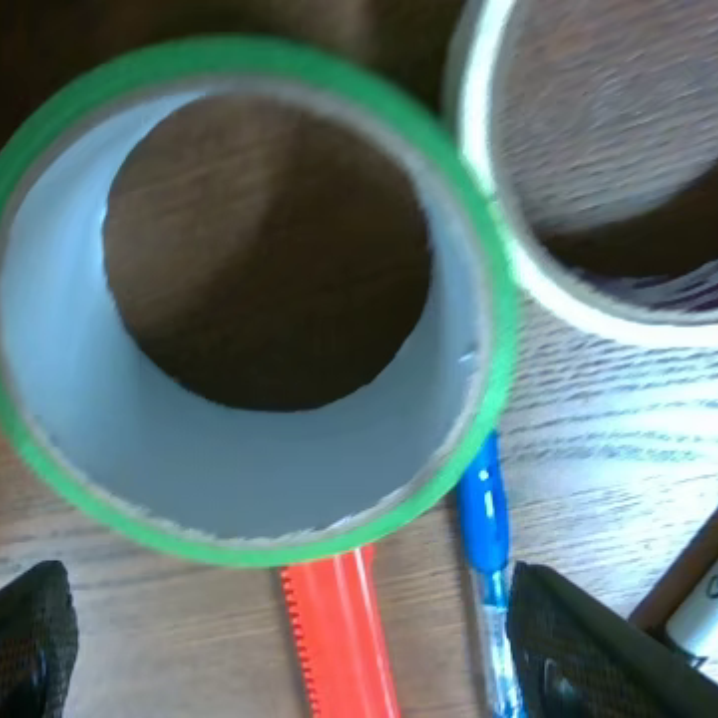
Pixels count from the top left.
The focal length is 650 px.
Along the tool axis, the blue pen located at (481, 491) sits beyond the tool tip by 6.0 centimeters.
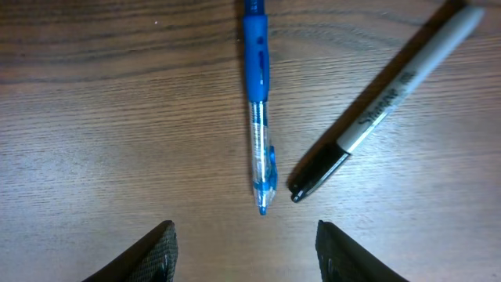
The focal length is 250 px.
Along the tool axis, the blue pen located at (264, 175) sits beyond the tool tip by 6.5 centimeters.
